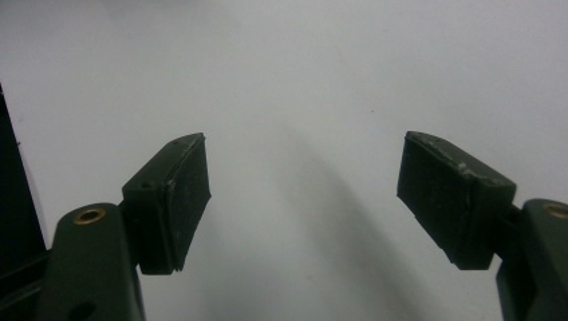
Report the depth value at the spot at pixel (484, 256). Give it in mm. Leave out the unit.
74
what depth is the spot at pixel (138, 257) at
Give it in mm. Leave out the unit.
72
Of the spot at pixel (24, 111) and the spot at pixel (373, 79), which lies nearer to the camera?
spot at pixel (373, 79)
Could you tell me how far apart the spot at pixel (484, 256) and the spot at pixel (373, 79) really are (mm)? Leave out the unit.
116
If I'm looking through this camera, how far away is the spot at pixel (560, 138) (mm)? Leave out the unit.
136
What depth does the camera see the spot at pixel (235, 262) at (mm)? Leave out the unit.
135
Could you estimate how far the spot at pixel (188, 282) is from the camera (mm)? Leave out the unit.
134
